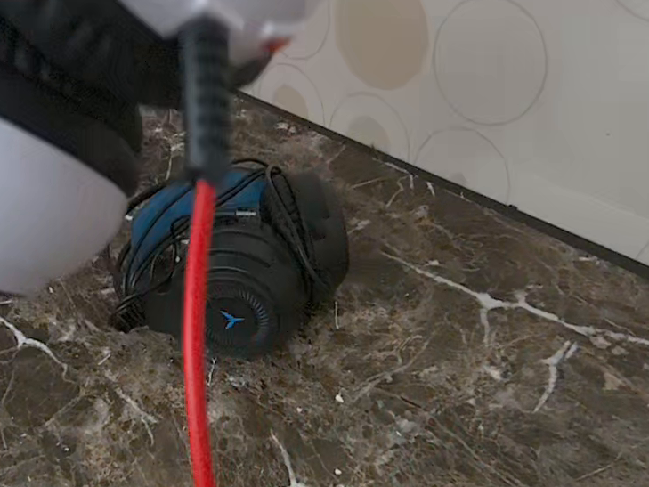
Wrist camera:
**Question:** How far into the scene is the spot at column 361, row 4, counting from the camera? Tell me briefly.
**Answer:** Around 623 mm.

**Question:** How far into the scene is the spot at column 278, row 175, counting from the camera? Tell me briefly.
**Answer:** Around 480 mm.

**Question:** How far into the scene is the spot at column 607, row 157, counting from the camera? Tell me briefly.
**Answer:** Around 545 mm.

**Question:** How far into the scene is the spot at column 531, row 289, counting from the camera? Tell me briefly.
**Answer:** Around 515 mm.

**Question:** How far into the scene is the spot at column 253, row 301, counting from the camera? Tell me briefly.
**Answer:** Around 421 mm.

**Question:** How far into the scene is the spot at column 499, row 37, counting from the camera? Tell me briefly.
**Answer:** Around 554 mm.

